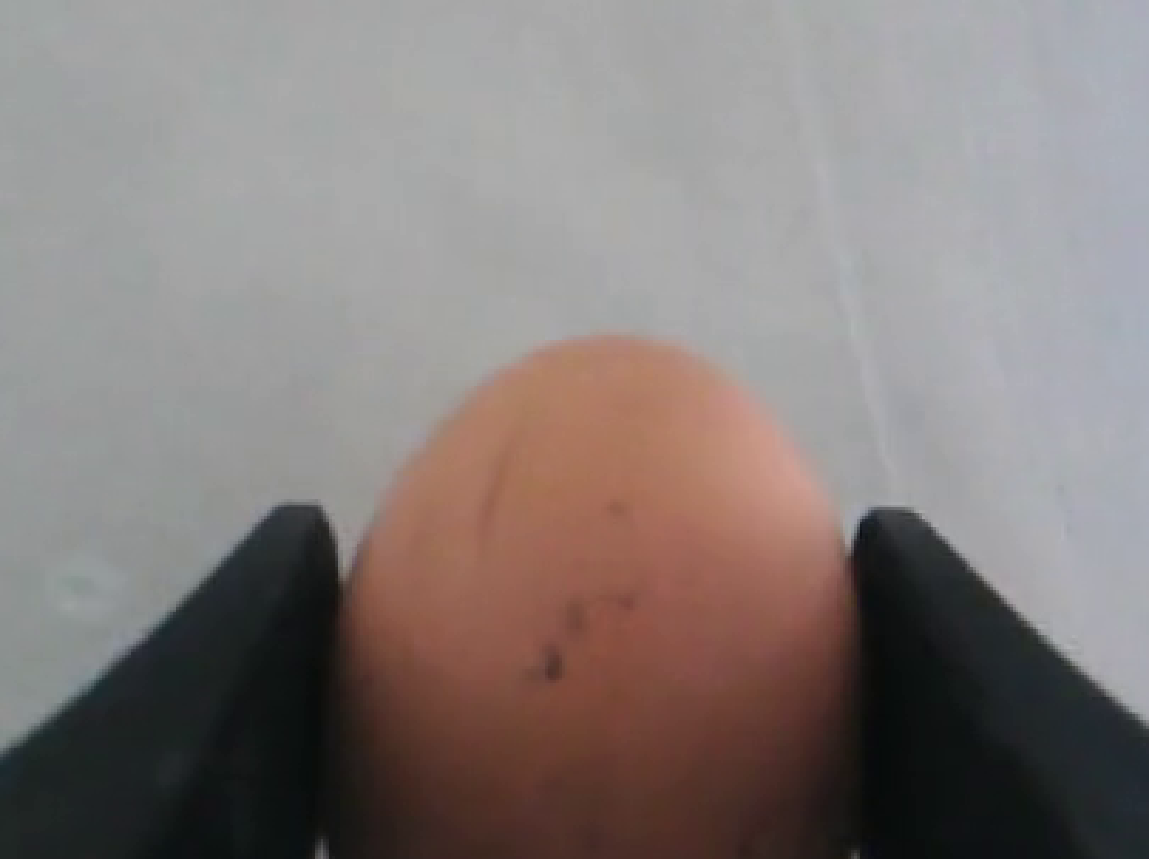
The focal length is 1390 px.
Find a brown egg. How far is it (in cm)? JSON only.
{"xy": [597, 647], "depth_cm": 8.5}
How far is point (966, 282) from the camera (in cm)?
21.4
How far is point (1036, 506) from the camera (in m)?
0.215
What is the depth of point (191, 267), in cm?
19.0
